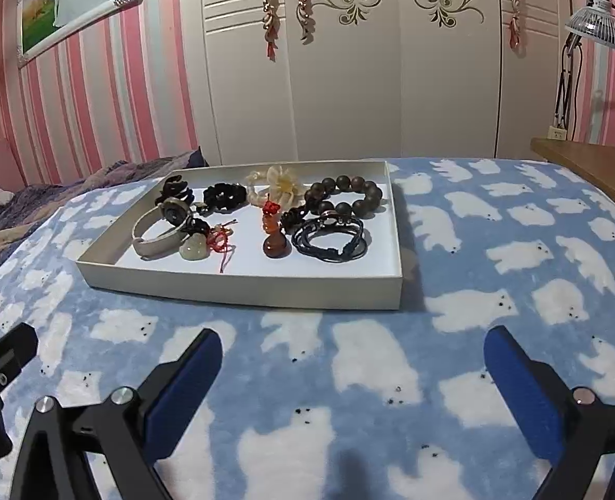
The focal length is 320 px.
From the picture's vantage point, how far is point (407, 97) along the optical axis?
3.389ft

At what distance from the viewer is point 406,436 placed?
6.00 inches

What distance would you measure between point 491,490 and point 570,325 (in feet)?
0.495

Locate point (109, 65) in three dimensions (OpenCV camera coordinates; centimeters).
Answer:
(-132.4, -113.4, 150.2)

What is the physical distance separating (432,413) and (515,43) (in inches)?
51.60

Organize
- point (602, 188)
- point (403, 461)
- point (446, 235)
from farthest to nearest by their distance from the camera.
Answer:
point (602, 188) > point (446, 235) > point (403, 461)

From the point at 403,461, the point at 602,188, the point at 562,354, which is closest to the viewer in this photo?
the point at 403,461

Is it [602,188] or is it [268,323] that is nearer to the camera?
[268,323]

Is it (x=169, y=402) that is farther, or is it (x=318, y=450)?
(x=318, y=450)

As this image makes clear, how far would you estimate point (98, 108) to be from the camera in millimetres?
1660

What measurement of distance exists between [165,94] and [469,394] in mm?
2016

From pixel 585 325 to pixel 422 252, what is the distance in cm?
16.8

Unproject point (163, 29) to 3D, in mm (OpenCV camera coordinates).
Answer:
(-892, -1244, 1398)

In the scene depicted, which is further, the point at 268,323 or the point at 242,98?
the point at 242,98

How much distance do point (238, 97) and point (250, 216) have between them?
89.5 cm

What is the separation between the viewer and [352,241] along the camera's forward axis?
11.84 inches

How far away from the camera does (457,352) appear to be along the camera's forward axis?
0.636ft

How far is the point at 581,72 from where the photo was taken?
80.5 cm

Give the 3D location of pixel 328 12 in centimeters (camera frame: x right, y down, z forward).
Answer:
(4.3, -81.5, 88.1)

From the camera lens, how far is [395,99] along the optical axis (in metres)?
1.045

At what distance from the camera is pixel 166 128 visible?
1739 mm

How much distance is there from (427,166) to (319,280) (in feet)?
1.076

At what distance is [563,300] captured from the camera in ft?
0.672
